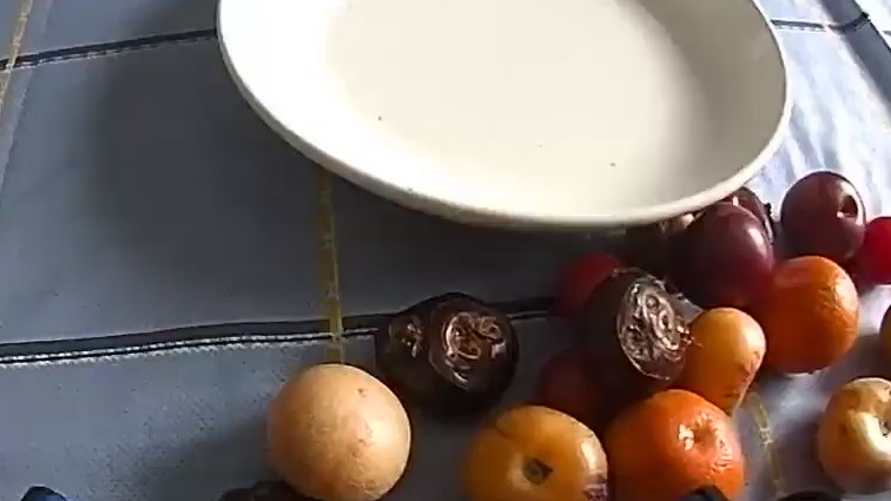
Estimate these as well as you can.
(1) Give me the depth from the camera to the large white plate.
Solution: roughly 31.9cm
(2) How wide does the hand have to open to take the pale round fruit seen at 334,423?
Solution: roughly 4.4cm
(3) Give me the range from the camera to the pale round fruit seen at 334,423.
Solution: roughly 20.5cm
